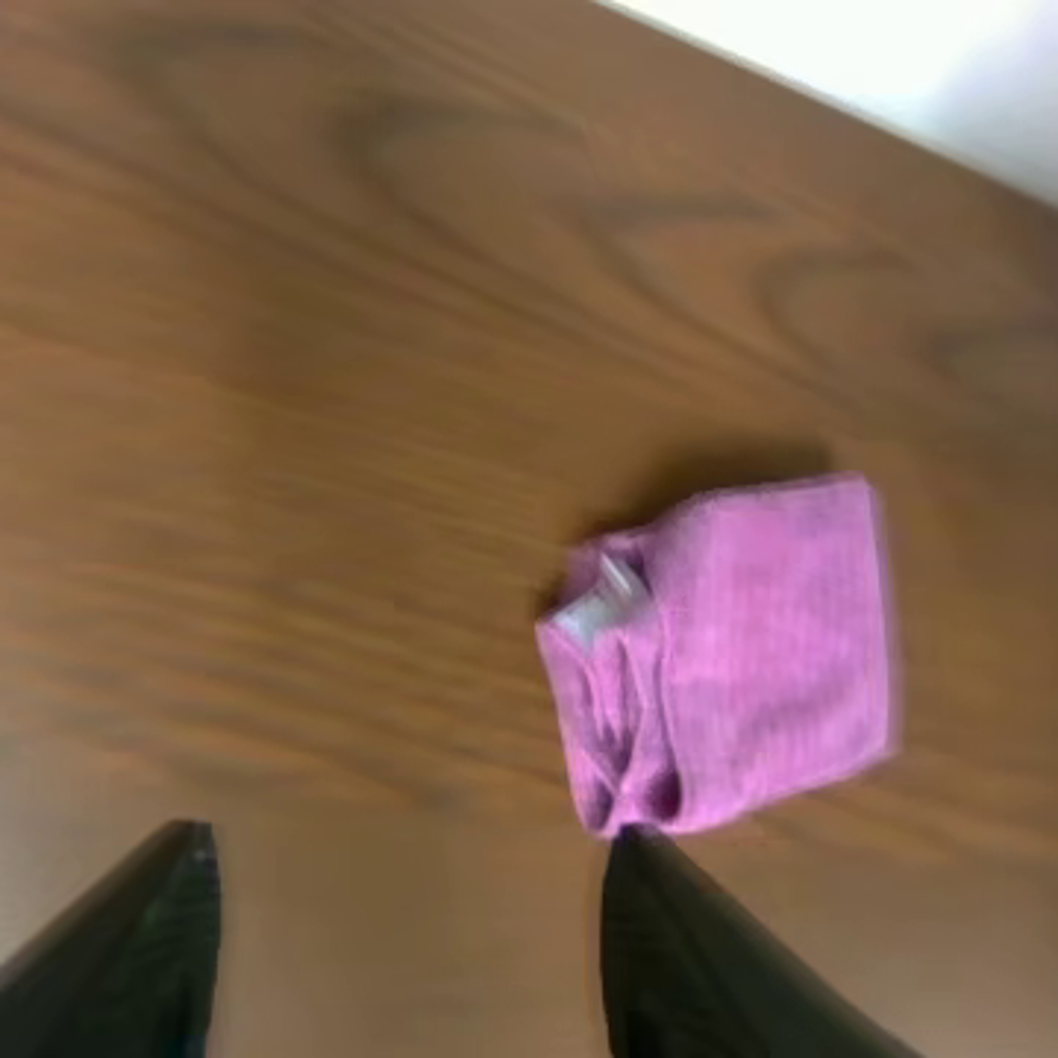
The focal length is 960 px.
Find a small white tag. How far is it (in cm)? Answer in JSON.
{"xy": [612, 601], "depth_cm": 36.3}
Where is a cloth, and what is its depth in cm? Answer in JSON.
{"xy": [718, 630], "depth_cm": 36.9}
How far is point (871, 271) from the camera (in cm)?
46.4
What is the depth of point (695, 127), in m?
0.433
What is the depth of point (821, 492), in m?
0.390
